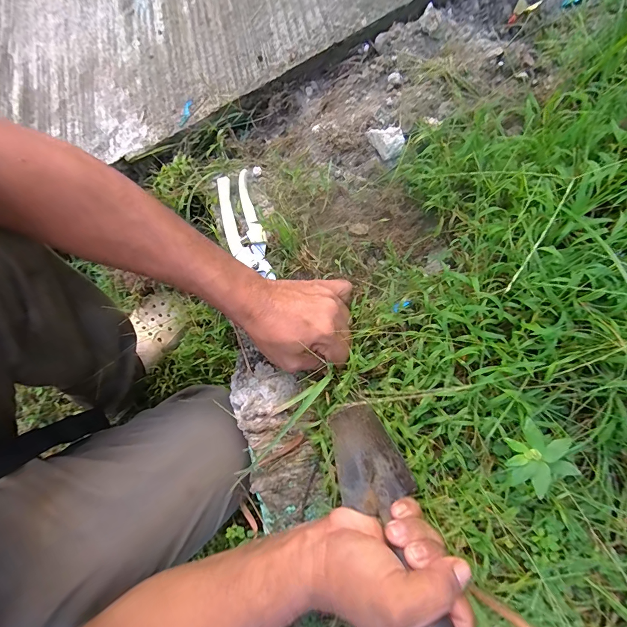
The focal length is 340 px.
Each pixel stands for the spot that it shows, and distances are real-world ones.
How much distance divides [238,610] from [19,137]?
36.6cm

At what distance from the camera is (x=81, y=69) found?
572 millimetres

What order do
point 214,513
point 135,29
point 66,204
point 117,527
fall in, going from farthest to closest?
point 135,29, point 214,513, point 117,527, point 66,204

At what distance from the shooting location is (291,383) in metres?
0.357

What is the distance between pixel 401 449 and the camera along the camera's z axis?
0.331 meters

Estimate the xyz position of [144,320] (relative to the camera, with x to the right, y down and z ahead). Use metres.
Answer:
(-0.298, 0.012, 0.596)

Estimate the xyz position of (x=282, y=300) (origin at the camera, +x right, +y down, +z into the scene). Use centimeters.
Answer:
(-2.7, -1.1, 30.2)

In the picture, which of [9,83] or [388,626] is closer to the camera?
[388,626]

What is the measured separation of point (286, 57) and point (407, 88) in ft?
0.554

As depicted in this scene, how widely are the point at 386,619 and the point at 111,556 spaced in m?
0.262

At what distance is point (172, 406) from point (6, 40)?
2.676 feet

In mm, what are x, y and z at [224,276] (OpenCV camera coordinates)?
(-76, -31, 288)

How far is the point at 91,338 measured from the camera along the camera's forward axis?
43.0 centimetres

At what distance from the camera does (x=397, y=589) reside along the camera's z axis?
0.675 ft

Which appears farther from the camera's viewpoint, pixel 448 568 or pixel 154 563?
pixel 154 563

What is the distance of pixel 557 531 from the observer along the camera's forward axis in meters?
0.309

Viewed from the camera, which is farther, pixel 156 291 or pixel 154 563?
pixel 156 291

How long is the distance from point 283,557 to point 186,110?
54.6 cm

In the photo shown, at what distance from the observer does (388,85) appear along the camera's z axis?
434mm

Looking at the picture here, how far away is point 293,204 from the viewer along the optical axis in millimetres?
398

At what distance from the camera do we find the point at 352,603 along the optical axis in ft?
0.701

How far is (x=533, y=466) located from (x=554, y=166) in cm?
25.4

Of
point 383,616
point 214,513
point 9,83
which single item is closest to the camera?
point 383,616
